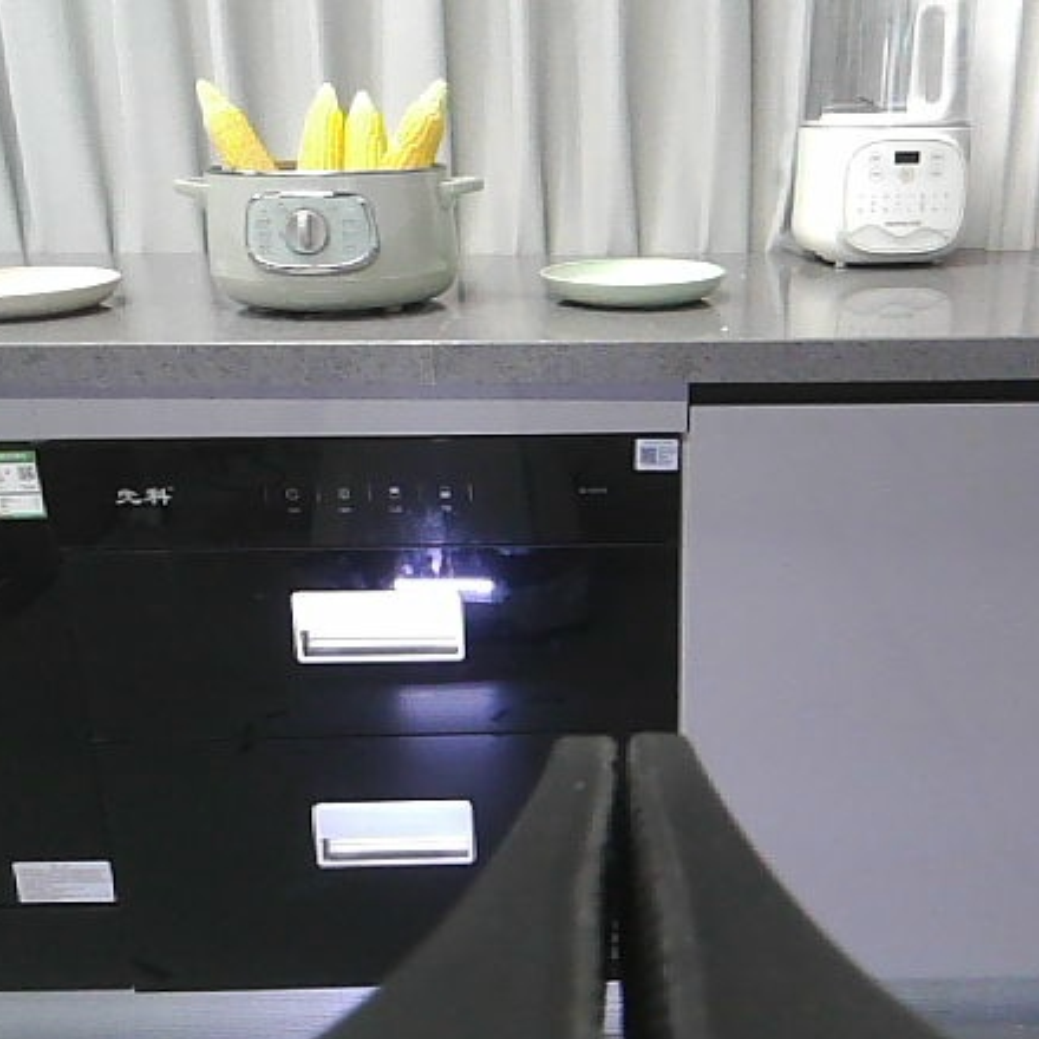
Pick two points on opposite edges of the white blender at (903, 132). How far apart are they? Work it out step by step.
Actual size ≈ 20.4 cm
Opposite edges: (799, 132), (969, 132)
Size in pixels = 969 - 799 = 170 px
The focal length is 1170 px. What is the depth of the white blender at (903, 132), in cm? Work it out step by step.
Depth = focal length · actual size / size in pixels = 1170 · 20.4 / 170 = 140.4 cm
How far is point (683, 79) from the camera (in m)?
1.585
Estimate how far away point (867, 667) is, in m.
1.168
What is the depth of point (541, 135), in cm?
159.0
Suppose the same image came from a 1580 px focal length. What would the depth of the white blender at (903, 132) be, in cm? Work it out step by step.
Depth = focal length · actual size / size in pixels = 1580 · 20.4 / 170 = 189.6 cm
